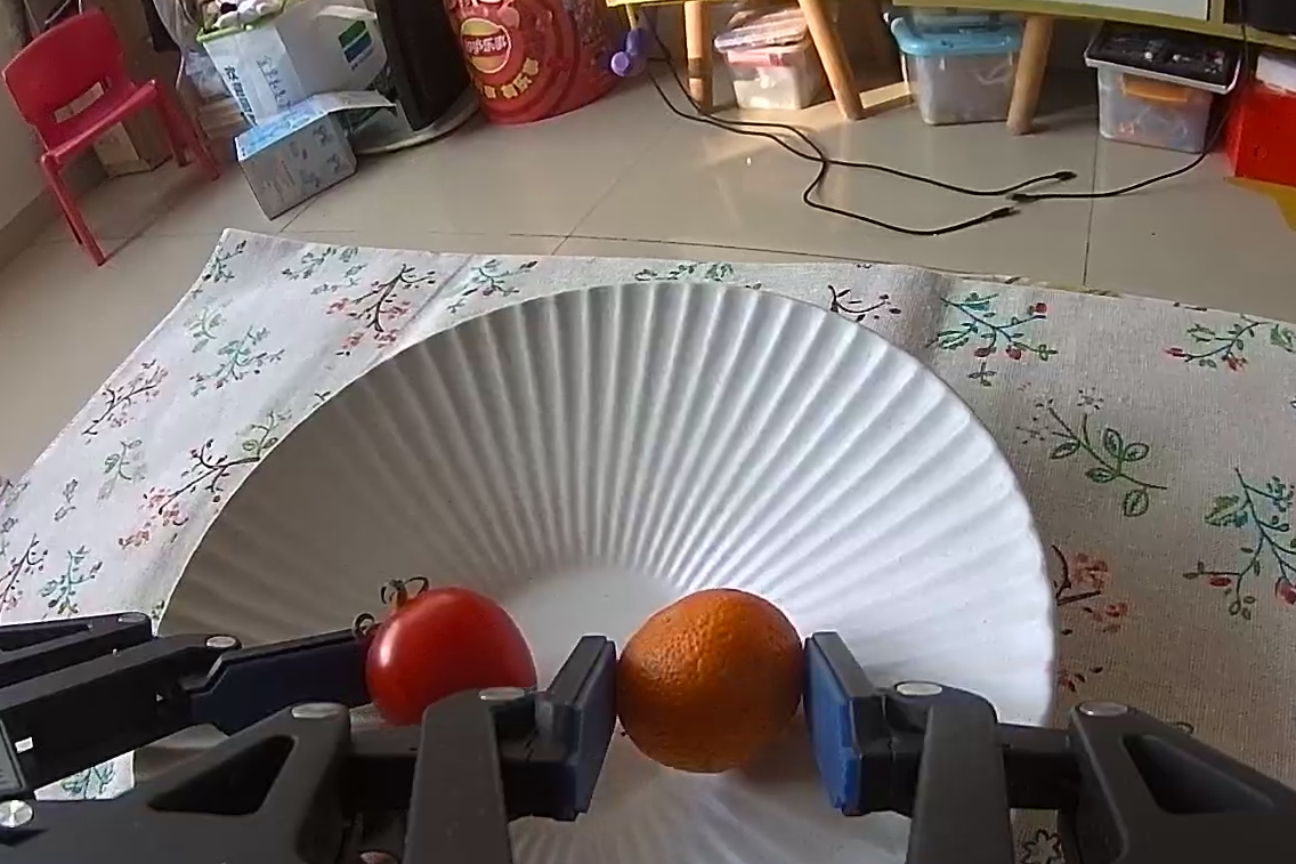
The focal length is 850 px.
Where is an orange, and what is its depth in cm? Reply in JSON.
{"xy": [711, 673], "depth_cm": 14.0}
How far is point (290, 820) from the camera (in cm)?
6.1
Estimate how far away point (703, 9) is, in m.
1.037
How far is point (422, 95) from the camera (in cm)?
125.7
